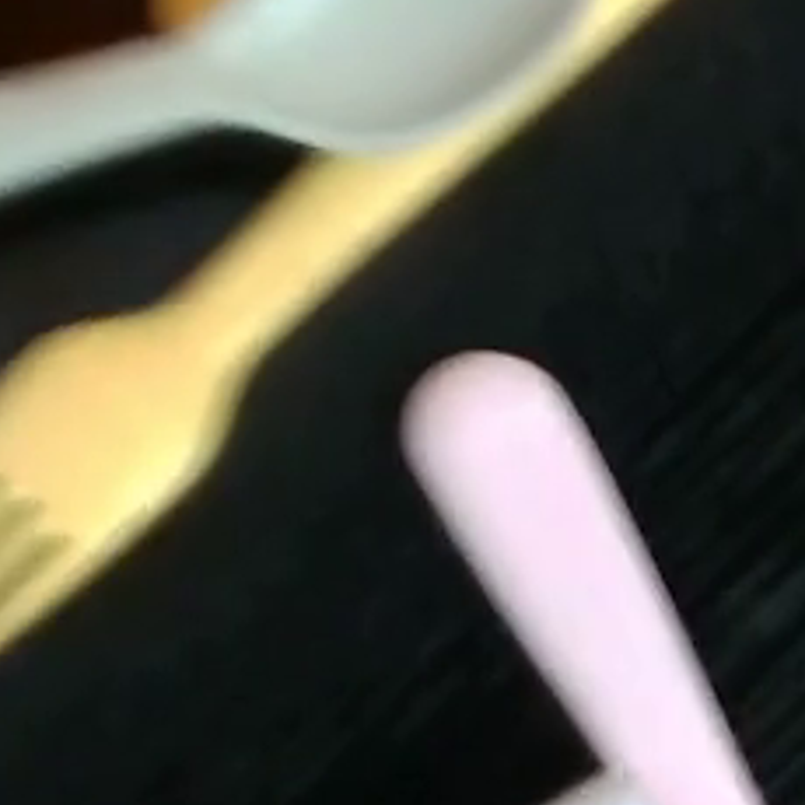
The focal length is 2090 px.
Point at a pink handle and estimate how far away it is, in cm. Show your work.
Location: (505, 460)
Endpoints: (572, 713), (687, 646)
Size in pixels = √((687 - 572)² + (713 - 646)²) = 133 px
Physical size ≈ 1.9 cm
Depth = focal length × physical size / size in pixels = 2090 × 1.9 / 133 = 29.9 cm
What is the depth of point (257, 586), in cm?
29.3
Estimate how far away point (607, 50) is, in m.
0.30
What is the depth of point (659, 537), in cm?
29.9
